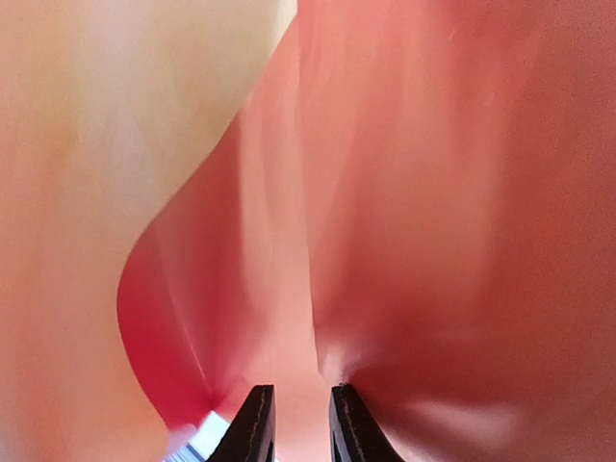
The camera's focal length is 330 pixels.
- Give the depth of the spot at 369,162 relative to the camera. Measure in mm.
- about 83 millimeters
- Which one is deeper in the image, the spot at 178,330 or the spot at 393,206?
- the spot at 178,330
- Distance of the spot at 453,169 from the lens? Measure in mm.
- about 72 millimeters
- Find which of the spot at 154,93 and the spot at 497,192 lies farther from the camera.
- the spot at 154,93
